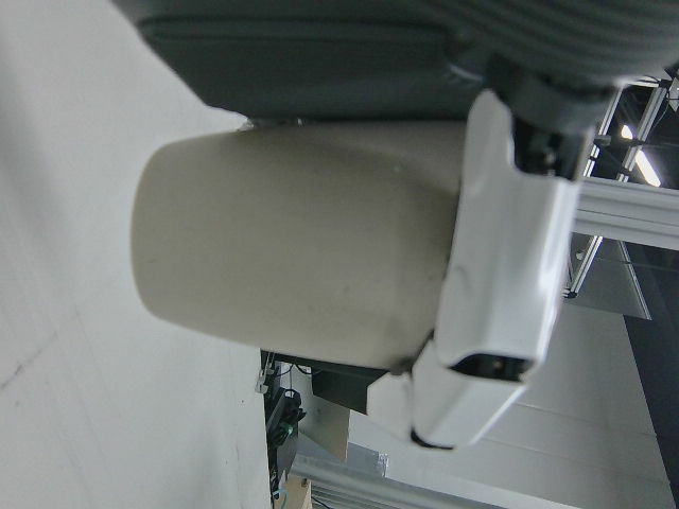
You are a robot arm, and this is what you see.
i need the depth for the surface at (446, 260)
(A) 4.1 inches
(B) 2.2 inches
A
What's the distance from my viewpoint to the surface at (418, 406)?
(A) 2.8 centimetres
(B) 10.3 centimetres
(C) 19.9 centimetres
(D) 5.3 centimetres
B
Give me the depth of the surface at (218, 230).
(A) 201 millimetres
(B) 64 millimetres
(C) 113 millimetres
C
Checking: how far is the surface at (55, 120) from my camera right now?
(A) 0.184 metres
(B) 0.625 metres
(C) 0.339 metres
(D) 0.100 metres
C
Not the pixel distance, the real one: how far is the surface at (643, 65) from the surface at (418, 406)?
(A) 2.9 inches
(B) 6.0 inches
A
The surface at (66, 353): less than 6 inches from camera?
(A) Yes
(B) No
B
